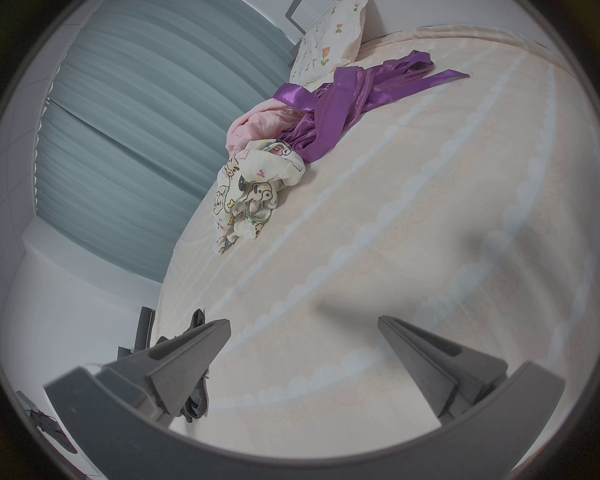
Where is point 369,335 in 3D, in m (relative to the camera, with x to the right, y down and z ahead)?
(0.047, 0.063, 0.095)

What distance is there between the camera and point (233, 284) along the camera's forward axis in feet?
0.807

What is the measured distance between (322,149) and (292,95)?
4.55 inches

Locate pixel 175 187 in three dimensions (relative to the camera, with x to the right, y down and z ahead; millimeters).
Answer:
(-1213, -521, 1303)

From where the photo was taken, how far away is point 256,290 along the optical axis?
0.654ft

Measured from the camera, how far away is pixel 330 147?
222mm

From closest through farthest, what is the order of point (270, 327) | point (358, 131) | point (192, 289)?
1. point (270, 327)
2. point (358, 131)
3. point (192, 289)

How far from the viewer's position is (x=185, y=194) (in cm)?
138.4

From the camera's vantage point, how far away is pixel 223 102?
0.988 metres

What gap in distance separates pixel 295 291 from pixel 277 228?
9.9cm

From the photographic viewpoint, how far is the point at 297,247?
0.180 meters

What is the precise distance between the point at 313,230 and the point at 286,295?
0.074m

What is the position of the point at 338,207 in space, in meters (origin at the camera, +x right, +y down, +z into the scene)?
(0.041, -0.034, 0.164)

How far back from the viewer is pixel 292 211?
21.7cm

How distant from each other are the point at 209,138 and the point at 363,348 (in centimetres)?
163.5

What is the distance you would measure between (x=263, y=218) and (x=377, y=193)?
0.175 metres

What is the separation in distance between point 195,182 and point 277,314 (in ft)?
5.478

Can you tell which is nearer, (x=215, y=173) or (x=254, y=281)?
(x=254, y=281)

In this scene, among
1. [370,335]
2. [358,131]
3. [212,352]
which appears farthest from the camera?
[358,131]

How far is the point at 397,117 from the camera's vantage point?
0.520ft

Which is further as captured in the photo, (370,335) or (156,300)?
(156,300)

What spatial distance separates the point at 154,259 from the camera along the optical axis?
172.5 cm

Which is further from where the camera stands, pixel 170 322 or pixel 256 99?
pixel 256 99
